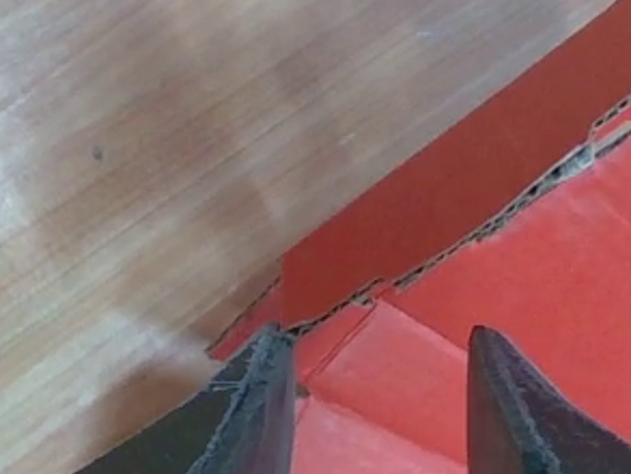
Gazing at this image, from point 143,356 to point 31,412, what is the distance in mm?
23

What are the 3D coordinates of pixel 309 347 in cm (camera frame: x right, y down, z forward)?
(-0.1, 1.9, 16.4)

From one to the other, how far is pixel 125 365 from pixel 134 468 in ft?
0.30

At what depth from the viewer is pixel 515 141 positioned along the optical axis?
0.496 ft

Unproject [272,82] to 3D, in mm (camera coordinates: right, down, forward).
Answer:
(-8, -32, 192)

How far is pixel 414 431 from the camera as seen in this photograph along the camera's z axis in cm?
18.6

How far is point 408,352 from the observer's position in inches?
6.81

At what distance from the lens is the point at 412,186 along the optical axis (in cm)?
16.4

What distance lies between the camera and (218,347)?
0.618 feet

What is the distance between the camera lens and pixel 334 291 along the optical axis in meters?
0.17

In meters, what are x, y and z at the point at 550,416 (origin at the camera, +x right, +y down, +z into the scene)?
(0.027, 0.021, 0.104)

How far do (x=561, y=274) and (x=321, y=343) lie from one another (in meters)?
0.05

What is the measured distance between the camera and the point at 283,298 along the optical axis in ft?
0.57

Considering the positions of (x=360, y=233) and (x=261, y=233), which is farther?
(x=261, y=233)

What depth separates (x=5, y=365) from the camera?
16.6 cm

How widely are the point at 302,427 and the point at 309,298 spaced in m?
0.03

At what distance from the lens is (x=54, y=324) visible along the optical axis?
171mm

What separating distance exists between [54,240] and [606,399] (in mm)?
118

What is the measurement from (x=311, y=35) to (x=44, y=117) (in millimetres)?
60
